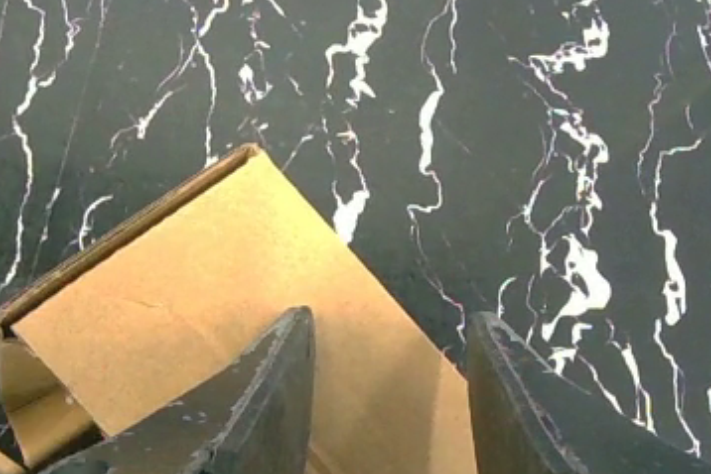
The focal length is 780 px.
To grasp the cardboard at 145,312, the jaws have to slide left.
